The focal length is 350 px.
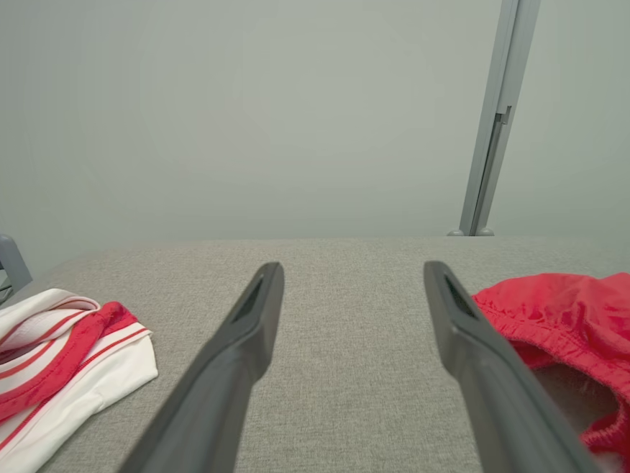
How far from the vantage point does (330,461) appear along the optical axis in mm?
194

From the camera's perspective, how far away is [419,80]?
2.052 ft

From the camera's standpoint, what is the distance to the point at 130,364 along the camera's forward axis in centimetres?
25.9

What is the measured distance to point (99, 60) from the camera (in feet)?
2.08

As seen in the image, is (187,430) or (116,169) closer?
(187,430)

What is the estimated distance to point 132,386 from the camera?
9.73 inches

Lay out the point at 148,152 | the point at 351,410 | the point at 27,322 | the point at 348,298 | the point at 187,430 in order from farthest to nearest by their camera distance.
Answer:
1. the point at 148,152
2. the point at 348,298
3. the point at 27,322
4. the point at 351,410
5. the point at 187,430

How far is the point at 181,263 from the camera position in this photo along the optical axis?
1.356 ft

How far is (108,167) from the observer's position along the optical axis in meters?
0.71

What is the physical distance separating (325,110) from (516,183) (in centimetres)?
43.1

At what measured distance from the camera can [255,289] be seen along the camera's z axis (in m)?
0.10

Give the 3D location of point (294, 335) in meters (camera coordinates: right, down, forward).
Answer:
(-0.016, 0.080, 0.284)

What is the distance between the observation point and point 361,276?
36.3 cm

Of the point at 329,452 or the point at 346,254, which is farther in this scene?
the point at 346,254

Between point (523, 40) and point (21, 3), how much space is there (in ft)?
2.73

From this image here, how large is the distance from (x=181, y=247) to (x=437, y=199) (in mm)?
507

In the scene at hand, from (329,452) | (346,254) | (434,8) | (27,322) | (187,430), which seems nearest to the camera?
(187,430)

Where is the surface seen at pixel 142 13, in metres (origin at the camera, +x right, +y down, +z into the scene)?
(-0.272, -0.355, 0.599)

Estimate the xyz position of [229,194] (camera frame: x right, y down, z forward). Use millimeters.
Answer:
(-166, -82, 733)

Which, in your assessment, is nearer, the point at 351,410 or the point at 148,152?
the point at 351,410

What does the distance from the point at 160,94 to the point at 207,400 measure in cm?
69.5

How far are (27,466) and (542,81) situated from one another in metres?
0.83

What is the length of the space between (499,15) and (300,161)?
43.6cm
